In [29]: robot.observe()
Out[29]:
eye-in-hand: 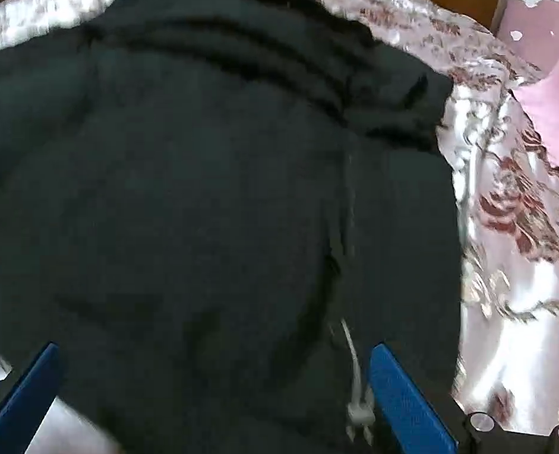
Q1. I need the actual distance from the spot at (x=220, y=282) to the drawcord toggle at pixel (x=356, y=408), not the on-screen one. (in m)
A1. 0.088 metres.

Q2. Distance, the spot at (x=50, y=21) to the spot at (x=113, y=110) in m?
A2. 0.361 metres.

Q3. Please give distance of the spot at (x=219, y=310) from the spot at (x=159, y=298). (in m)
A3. 0.029 metres.

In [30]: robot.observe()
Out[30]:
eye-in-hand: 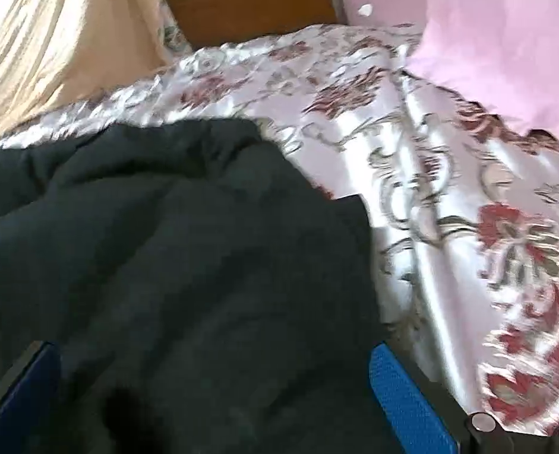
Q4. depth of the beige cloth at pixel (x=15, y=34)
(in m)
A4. 0.919 metres.

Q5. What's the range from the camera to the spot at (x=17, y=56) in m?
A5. 0.924 metres.

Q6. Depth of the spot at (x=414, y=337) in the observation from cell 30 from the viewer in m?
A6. 0.168 metres.

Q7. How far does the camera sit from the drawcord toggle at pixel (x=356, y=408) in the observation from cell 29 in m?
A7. 0.141 metres.

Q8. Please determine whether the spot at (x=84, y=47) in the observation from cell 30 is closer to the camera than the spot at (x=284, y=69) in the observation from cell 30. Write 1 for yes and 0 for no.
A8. 0

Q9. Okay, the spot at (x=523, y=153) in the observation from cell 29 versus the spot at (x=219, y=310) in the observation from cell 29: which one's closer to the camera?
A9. The spot at (x=219, y=310) in the observation from cell 29.

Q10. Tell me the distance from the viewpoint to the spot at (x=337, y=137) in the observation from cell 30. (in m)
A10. 0.397 metres.

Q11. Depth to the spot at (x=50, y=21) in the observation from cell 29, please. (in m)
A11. 0.439 metres.

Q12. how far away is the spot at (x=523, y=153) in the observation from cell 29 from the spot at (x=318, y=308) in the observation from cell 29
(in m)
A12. 0.484 metres.

